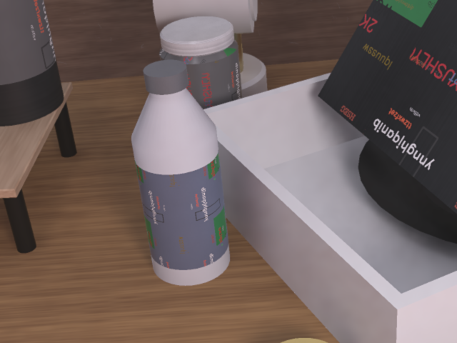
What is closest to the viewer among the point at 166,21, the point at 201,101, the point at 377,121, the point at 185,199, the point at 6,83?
the point at 185,199

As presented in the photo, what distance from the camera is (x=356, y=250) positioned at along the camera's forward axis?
614 millimetres

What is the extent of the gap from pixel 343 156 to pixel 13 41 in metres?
0.315

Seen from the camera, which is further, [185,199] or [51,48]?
[51,48]

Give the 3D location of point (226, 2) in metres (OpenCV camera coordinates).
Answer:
(-0.002, -0.167, 0.777)

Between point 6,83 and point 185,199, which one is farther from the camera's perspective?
point 6,83

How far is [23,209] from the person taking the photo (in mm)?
637

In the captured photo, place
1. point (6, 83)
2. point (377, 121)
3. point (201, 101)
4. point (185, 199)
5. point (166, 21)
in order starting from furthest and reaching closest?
1. point (166, 21)
2. point (201, 101)
3. point (6, 83)
4. point (377, 121)
5. point (185, 199)

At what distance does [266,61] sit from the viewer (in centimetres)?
120.6

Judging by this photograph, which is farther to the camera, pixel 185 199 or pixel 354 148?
pixel 354 148

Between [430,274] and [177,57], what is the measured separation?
30.1 cm

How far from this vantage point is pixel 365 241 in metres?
0.622

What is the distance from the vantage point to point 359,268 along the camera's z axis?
1.574 feet

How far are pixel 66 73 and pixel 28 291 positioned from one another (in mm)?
658

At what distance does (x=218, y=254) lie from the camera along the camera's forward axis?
0.598 metres

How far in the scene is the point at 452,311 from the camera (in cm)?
46.8

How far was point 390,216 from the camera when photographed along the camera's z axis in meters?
0.650

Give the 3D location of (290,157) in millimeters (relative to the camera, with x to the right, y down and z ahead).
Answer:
(59, -13, 741)

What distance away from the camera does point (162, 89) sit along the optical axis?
534 millimetres

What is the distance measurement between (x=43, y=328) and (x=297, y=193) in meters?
0.248

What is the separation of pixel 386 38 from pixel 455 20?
66 millimetres

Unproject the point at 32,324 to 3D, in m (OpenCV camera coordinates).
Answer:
(-0.144, 0.112, 0.576)

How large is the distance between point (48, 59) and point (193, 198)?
0.233 m
